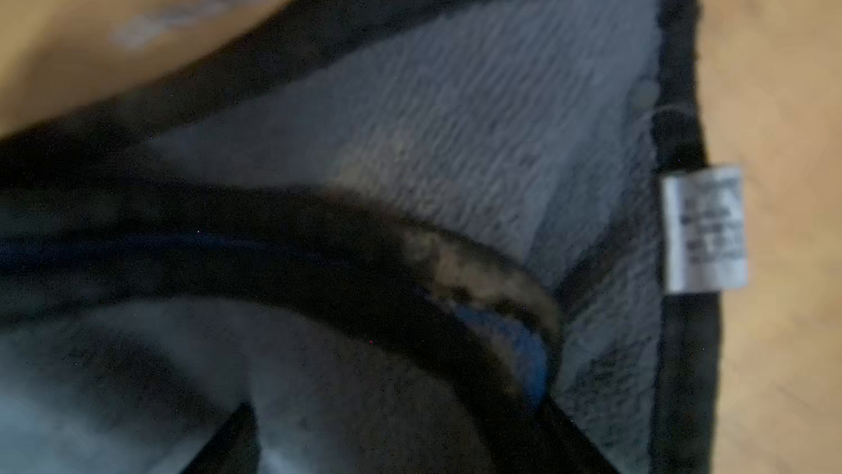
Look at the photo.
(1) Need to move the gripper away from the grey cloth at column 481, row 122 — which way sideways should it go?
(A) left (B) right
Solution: A
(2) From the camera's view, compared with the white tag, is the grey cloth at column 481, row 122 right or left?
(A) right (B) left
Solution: B
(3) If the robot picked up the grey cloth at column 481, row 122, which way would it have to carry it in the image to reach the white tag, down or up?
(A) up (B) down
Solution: B
